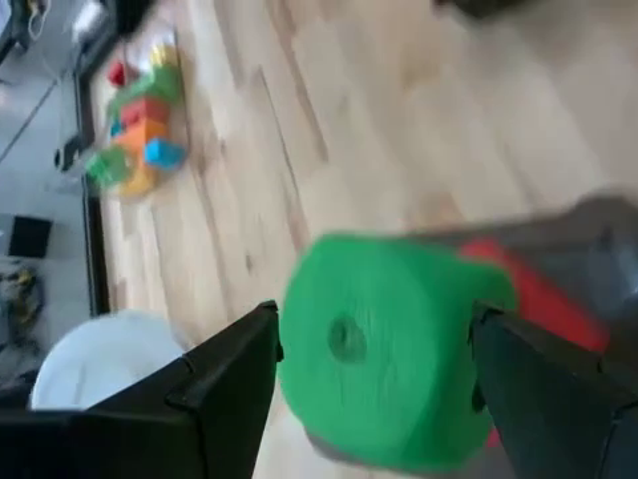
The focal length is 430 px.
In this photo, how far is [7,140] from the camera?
147.68 inches

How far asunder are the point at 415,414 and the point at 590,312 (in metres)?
0.170

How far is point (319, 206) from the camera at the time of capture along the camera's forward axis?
39.0 cm

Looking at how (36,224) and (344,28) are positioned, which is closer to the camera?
(344,28)

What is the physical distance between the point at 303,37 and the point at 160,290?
13.14 inches

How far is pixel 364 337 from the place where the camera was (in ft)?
0.482

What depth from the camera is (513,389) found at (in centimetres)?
8.2

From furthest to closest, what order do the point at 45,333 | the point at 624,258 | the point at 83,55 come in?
the point at 45,333 > the point at 83,55 > the point at 624,258

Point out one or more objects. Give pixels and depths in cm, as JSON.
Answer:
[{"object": "green die", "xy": [387, 353], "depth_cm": 14.0}]

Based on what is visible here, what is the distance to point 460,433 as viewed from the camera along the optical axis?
138mm

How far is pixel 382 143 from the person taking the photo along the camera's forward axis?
358 millimetres

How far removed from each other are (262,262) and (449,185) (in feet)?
0.653

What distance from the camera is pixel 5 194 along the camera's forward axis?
3574mm

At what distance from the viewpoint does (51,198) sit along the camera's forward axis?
119.59 inches

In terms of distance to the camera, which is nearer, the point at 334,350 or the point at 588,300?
the point at 334,350

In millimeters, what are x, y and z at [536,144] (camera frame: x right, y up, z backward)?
(144, 63, -278)

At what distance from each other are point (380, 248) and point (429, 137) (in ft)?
0.677

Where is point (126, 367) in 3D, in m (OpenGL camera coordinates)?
(-0.207, -0.138, -0.470)
